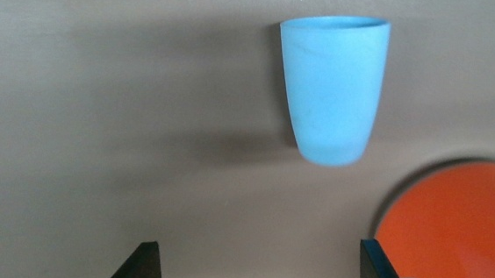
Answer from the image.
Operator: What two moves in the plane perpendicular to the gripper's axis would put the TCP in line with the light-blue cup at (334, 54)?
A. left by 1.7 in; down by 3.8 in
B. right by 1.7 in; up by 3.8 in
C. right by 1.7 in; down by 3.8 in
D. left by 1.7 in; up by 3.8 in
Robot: B. right by 1.7 in; up by 3.8 in
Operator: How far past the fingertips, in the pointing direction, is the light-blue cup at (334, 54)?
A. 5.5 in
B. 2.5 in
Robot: B. 2.5 in
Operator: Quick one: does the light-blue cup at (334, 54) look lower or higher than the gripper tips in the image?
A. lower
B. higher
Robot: B. higher
